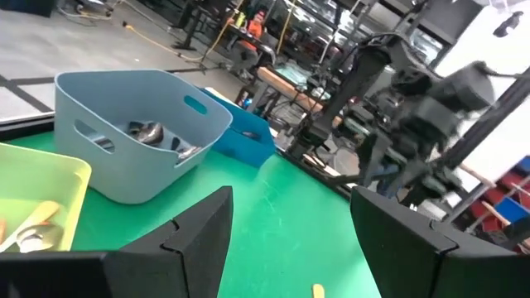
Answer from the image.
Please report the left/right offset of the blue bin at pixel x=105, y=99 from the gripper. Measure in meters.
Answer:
left: 0.275
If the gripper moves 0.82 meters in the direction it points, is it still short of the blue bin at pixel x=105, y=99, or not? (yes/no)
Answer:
No
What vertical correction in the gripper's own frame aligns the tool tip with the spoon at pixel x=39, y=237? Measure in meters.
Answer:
down: 0.118
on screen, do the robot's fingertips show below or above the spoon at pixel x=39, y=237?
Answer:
Above
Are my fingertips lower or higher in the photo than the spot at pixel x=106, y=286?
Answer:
Higher
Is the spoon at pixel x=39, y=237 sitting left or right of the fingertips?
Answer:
left
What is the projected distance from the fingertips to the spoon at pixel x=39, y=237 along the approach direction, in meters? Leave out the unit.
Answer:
0.126
